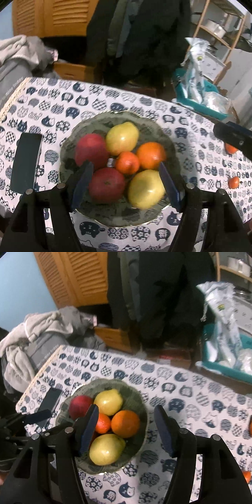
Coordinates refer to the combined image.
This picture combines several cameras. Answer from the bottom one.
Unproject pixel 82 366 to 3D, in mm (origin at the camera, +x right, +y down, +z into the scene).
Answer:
(-167, -42, 432)

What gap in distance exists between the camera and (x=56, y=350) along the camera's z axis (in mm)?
517

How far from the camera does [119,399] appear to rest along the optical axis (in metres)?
0.283

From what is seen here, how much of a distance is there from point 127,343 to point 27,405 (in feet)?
2.366

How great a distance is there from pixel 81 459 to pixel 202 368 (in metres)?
0.494

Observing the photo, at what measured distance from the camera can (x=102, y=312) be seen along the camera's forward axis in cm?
91.3

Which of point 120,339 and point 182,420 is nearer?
point 182,420

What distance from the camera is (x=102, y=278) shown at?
47.7 cm

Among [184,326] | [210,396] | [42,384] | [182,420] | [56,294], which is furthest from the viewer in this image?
[56,294]

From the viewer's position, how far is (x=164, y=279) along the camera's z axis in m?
0.296

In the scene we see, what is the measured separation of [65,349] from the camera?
503mm

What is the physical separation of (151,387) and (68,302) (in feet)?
3.116

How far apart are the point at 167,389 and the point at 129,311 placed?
0.418 metres

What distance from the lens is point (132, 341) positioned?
82.3cm

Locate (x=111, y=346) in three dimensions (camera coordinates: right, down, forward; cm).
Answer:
(-11.4, -25.4, 94.1)

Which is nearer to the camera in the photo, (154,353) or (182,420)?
(182,420)

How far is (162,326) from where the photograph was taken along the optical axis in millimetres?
478

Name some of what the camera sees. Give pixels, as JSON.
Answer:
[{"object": "teal bin", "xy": [233, 368]}]
